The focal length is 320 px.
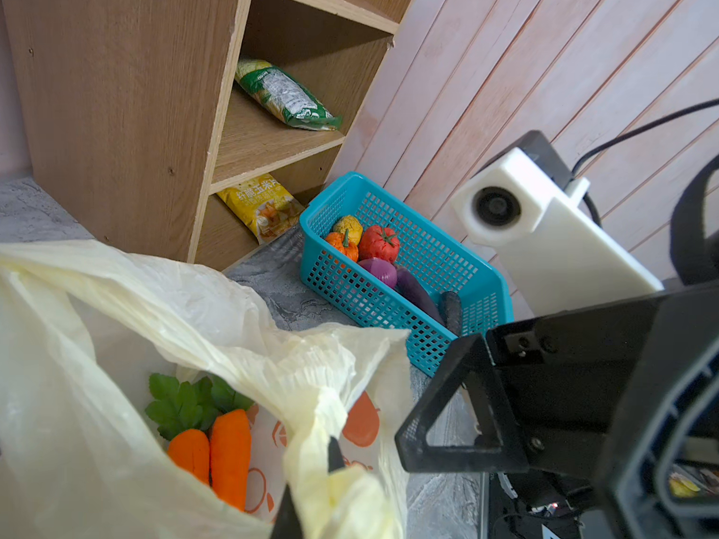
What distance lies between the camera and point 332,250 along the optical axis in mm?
418

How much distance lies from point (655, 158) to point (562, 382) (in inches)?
21.64

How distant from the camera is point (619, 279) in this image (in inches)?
6.03

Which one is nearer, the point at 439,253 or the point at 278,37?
the point at 278,37

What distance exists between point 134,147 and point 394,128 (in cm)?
47.2

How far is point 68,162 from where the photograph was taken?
1.052 feet

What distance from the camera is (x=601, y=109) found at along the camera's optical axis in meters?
0.534

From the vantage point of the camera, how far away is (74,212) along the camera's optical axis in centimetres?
35.8

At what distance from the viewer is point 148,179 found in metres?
0.283

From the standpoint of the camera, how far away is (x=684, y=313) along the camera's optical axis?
0.114m

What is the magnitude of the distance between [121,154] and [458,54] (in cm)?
52.3

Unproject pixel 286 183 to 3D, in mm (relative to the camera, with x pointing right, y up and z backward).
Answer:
(-141, 151, -587)

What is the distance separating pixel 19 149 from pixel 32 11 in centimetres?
22.1

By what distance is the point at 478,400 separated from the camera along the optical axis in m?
0.178

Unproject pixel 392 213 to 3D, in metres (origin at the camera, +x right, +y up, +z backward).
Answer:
(0.059, 0.100, -0.632)

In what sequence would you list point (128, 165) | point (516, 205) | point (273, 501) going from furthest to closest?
point (128, 165), point (273, 501), point (516, 205)

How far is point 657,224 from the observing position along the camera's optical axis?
1.888 feet

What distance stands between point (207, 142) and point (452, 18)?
48.3cm

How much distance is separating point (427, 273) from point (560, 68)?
35.8cm

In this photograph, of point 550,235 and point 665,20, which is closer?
point 550,235

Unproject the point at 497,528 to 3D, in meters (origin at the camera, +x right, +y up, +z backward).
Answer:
(0.162, -0.291, -0.403)

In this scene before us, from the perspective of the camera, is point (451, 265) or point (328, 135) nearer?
point (328, 135)

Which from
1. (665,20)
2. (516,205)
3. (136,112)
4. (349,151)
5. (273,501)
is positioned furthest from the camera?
(349,151)
